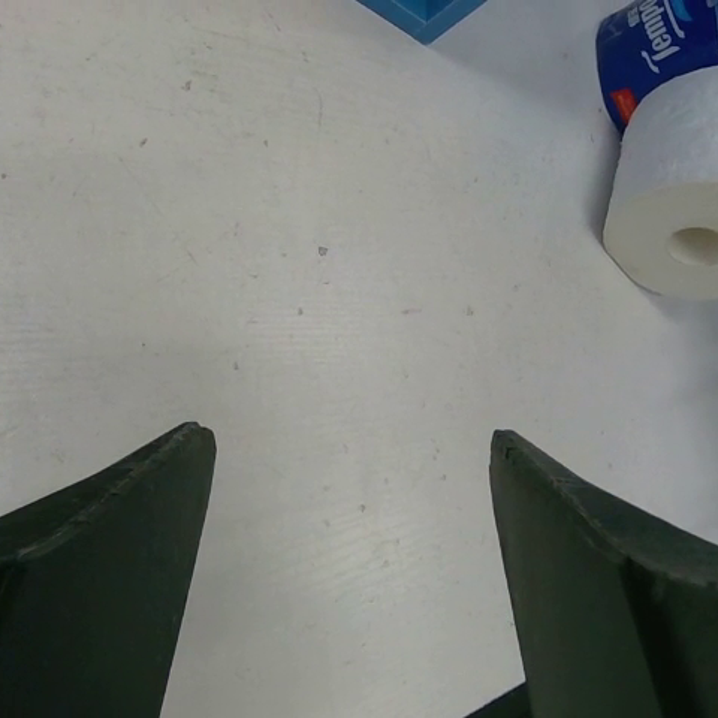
In the approach direction, what's the distance between the fingertips and the plain white cylindrical paper-towel roll at pixel (706, 213)? [cm] 22.6 centimeters
can u tell if the plain white cylindrical paper-towel roll at pixel (706, 213) is left or right of gripper right
